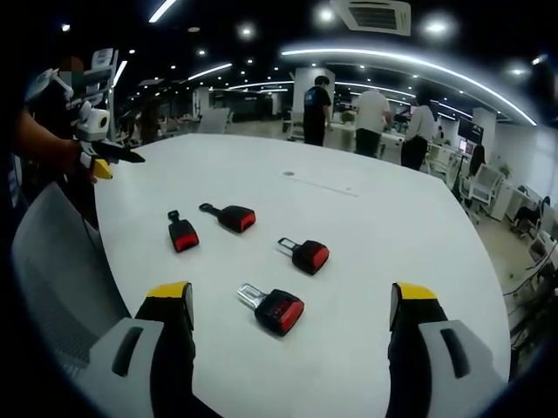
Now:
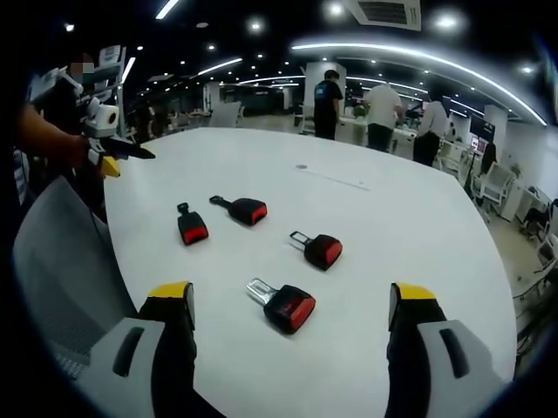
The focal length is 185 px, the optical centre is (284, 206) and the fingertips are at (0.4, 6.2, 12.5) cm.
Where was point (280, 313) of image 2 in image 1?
[270, 316]
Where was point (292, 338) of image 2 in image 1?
[283, 340]
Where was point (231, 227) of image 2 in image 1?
[221, 234]
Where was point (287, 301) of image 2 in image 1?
[276, 305]
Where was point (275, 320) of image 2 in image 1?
[266, 324]
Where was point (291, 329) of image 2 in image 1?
[282, 332]
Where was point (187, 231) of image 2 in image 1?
[178, 238]
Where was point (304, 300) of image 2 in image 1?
[293, 304]
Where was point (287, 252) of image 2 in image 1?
[275, 257]
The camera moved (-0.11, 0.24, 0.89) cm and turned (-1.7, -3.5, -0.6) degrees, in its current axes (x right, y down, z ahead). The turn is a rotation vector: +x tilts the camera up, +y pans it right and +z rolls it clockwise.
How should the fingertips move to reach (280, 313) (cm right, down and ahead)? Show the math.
In image 1: (270, 316)
Lens distortion: too large to triangulate
Estimated depth ≈ 17.7 cm
Right of the camera ≈ -0.4 cm
Down from the camera ≈ 11.8 cm
Offset = (right, down, depth) − fingertips = (-0.4, 11.8, 17.7) − (0.4, 6.2, 12.5) = (-0.8, 5.6, 5.2) cm
Between the fingers? no
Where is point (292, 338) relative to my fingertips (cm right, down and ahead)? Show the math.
In image 1: (283, 340)
Lens distortion: too large to triangulate
Estimated depth ≈ 17.1 cm
Right of the camera ≈ 1.0 cm
Down from the camera ≈ 15.1 cm
Offset = (right, down, depth) − fingertips = (1.0, 15.1, 17.1) − (0.4, 6.2, 12.5) = (0.6, 8.9, 4.6) cm
Between the fingers? no
